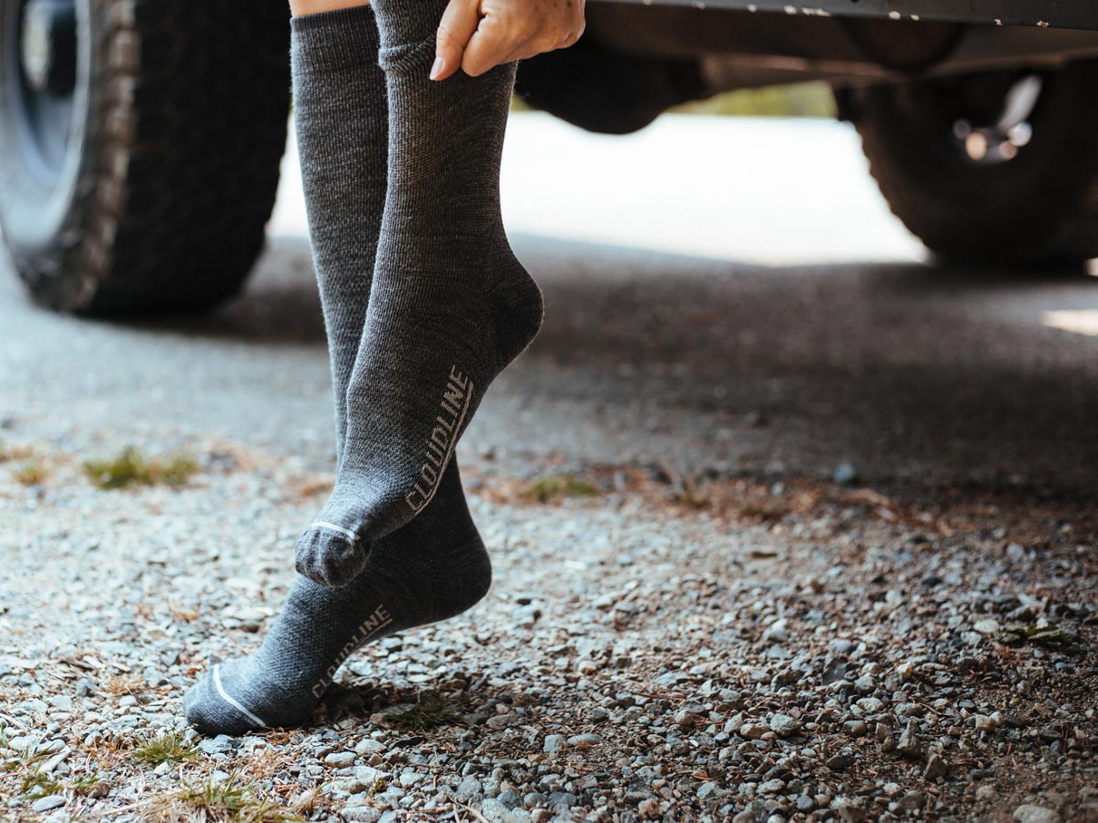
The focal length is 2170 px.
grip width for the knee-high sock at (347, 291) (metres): 0.10
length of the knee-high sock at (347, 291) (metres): 0.51
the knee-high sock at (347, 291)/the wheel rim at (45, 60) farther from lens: wheel rim
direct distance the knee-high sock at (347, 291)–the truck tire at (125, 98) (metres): 1.11
